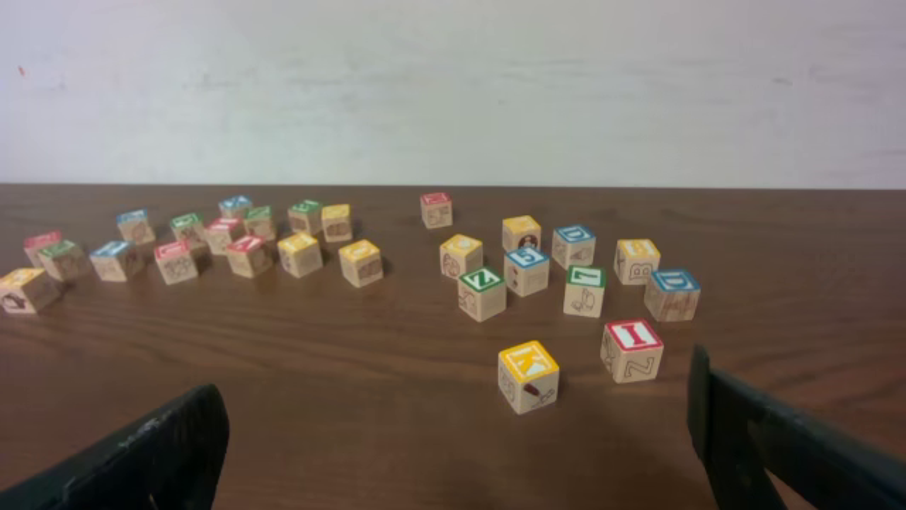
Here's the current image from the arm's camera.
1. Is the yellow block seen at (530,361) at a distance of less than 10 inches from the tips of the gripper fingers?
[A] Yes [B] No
A
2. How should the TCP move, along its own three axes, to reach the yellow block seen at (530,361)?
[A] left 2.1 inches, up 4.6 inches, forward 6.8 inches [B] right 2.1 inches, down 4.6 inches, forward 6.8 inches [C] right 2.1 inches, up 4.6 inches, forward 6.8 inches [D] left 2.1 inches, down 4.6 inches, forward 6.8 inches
B
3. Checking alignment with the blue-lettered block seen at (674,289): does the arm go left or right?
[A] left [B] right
B
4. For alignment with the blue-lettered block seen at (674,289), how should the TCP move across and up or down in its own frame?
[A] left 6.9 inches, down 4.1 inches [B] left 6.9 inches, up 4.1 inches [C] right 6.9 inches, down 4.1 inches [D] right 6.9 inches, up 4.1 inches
C
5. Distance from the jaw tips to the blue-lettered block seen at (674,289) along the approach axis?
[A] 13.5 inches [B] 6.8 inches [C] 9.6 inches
C
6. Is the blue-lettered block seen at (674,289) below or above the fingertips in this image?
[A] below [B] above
B
